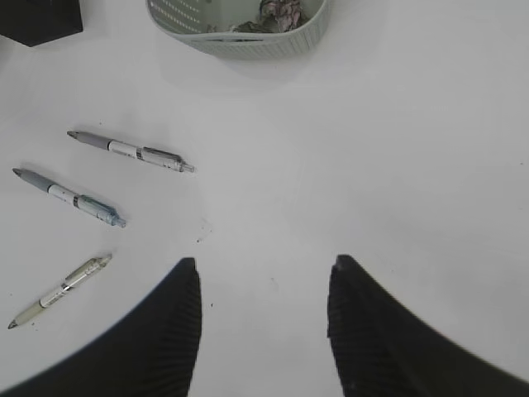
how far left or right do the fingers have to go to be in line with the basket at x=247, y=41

The left-right offset of the basket at x=247, y=41 with respect to the end effector is 0.3 inches to the left.

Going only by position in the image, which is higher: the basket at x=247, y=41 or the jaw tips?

The basket at x=247, y=41 is higher in the image.

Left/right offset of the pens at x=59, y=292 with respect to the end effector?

Centering the tool tip on the pens at x=59, y=292 calls for a sideways translation of 8.5 inches to the left.

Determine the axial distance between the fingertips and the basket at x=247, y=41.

The approach-axis offset between the TCP and the basket at x=247, y=41 is 9.4 inches.

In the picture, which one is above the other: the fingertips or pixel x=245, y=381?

The fingertips appear above pixel x=245, y=381 in the picture.

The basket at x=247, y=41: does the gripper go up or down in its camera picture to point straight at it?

In the camera picture, the jaws need to travel toward the basket at x=247, y=41 by going up.

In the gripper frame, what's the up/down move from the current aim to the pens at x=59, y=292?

From the hand camera's perspective, the pens at x=59, y=292 are offset from the gripper centerline by 8.6 inches down.

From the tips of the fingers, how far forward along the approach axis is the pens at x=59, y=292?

The gripper's remaining advance to be level with the pens at x=59, y=292 is 10.3 inches.

